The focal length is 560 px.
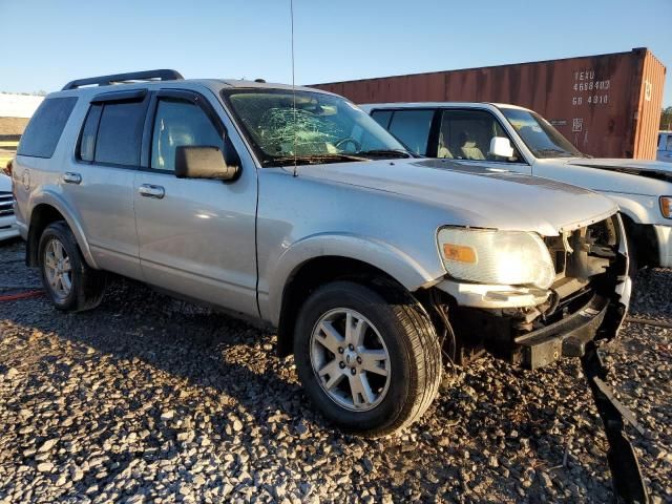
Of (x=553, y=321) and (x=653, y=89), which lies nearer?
(x=553, y=321)

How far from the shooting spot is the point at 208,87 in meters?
3.50

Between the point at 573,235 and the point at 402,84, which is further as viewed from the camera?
the point at 402,84

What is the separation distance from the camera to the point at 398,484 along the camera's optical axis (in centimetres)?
246

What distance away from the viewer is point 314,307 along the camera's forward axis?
2840mm

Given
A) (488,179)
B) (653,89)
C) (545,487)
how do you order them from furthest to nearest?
(653,89) → (488,179) → (545,487)

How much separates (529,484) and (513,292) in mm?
863

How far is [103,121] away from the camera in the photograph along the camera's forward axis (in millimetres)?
4215

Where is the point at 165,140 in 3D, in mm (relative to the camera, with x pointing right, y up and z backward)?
(-1127, 738, -3689)

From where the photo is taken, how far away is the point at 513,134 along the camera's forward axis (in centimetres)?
567

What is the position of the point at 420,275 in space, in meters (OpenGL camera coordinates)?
(0.36, -0.10, -2.41)

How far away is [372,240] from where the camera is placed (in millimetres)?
2553

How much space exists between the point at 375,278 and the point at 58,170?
308 cm

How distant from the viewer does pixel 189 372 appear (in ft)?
11.6

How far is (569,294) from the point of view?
2877 mm

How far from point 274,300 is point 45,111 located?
129 inches

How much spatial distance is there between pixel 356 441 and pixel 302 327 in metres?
0.63

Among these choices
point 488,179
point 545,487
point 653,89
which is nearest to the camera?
point 545,487

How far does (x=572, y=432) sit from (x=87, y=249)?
3.55 metres

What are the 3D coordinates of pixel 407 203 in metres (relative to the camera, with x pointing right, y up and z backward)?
(0.33, 0.22, -2.55)

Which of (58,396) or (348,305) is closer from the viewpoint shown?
(348,305)

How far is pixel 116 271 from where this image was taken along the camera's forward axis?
4.14 metres

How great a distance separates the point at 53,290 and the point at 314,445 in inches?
123
